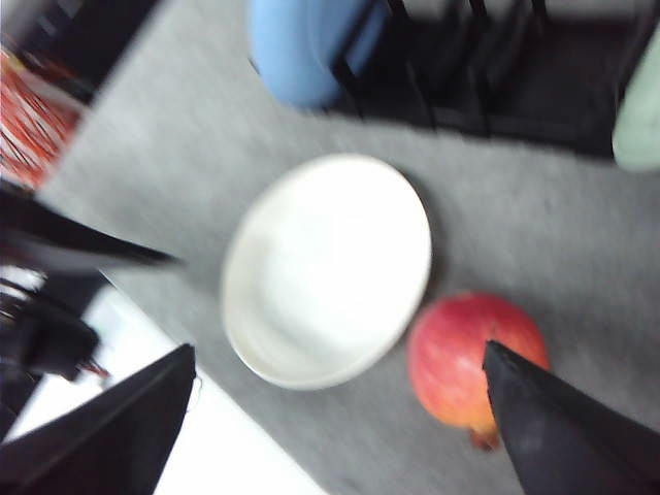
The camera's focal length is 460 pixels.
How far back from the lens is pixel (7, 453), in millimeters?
73 millimeters
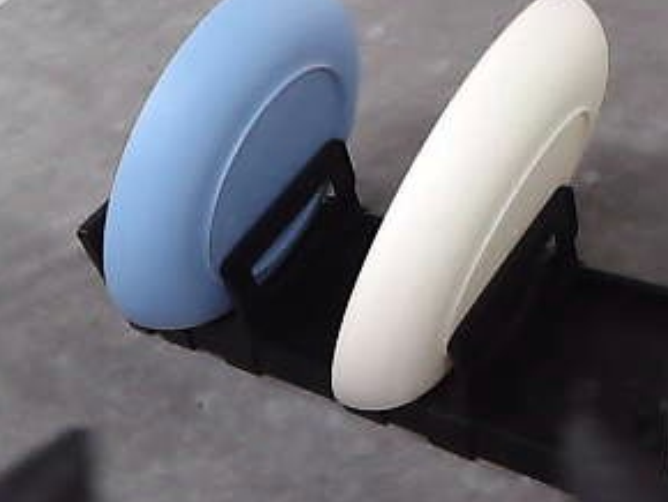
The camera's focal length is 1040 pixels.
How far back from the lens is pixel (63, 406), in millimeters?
577 millimeters
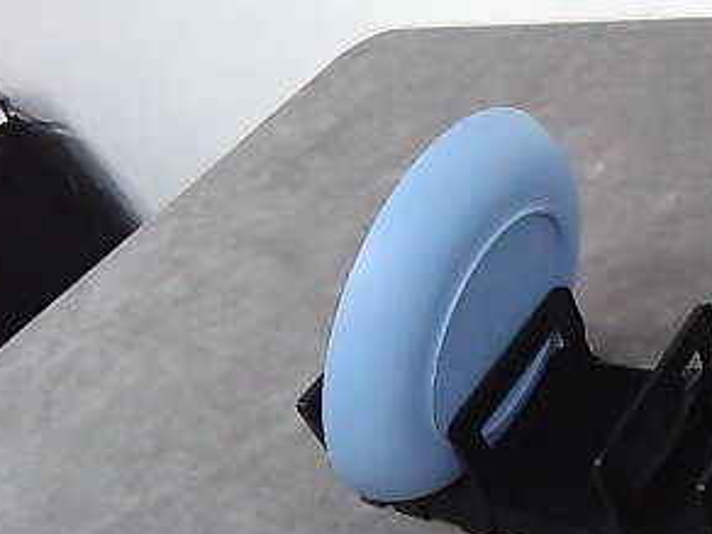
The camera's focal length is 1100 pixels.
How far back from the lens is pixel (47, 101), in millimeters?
1843 millimeters
